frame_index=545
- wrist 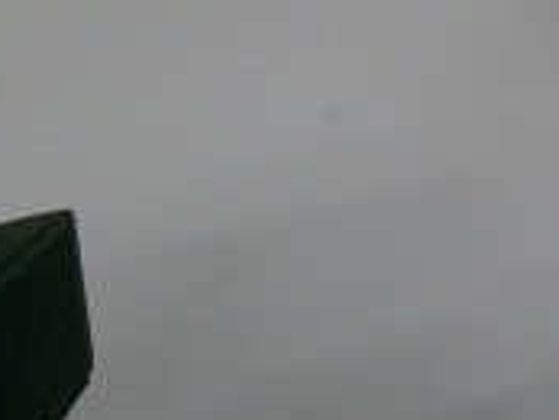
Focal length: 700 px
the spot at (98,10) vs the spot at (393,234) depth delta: 0.032 meters
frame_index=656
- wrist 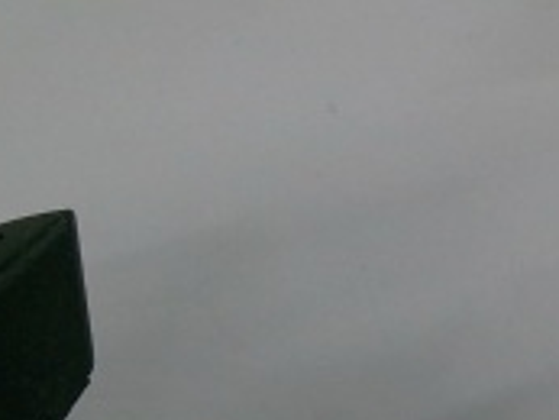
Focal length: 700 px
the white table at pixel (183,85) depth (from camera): 0.176 meters
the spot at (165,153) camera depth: 0.166 meters
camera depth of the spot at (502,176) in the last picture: 0.166 meters
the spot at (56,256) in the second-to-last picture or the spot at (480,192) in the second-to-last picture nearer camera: the spot at (56,256) in the second-to-last picture
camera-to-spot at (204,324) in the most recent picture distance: 0.145 meters
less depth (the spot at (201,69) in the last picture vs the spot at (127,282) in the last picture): the spot at (127,282) in the last picture
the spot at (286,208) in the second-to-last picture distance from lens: 0.166 meters
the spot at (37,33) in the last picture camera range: 0.183 meters
